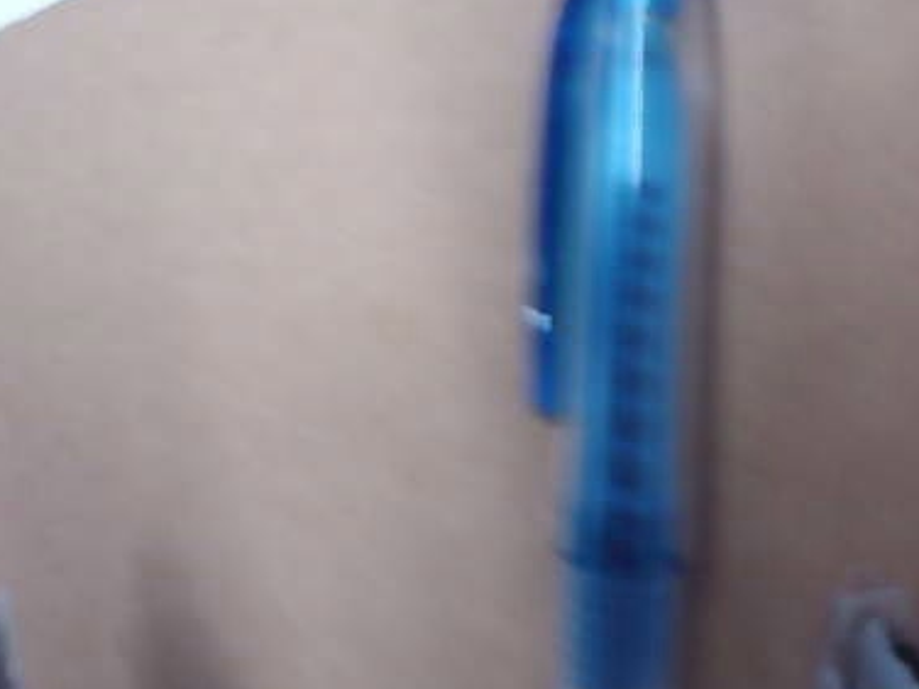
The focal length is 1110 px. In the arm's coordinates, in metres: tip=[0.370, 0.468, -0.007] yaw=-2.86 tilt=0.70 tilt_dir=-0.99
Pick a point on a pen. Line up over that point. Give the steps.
Pen: pixel (629, 357)
Where the gripper would land: (494, 566)
Error right in the picture ~ 0.016 m
Error up in the picture ~ 0.023 m
Picture right, in the arm's axes = (cos(yaw), sin(yaw)) = (cos(-2.86), sin(-2.86)) = (-0.961, -0.278)
Picture up, in the arm's axes = (-sin(yaw), cos(yaw)) = (0.278, -0.961)
Move = error right * picture right + error up * picture up = 0.016 * (-0.961, -0.278) + 0.023 * (0.278, -0.961) = (-0.009, -0.027) m
Target = tip + move = (0.370, 0.468) + (-0.009, -0.027) = (0.361, 0.441) m
Length of the move = sqrt((-0.009)**2 + (-0.027)**2) = 0.028 m
Lined up already (within 0.02 m)? 0.028 >= 0.02, so no
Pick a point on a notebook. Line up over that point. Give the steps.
Notebook: pixel (204, 357)
Where the gripper would land: (494, 566)
Error right in the picture ~ -0.036 m
Error up in the picture ~ 0.022 m
Picture right, in the arm's axes = (cos(yaw), sin(yaw)) = (cos(-2.86), sin(-2.86)) = (-0.961, -0.278)
Picture up, in the arm's axes = (-sin(yaw), cos(yaw)) = (0.278, -0.961)
Move = error right * picture right + error up * picture up = -0.036 * (-0.961, -0.278) + 0.022 * (0.278, -0.961) = (0.041, -0.011) m
Target = tip + move = (0.370, 0.468) + (0.041, -0.011) = (0.411, 0.457) m
Length of the move = sqrt(0.041**2 + (-0.011)**2) = 0.042 m
Lined up already (within 0.02 m)? 0.042 >= 0.02, so no
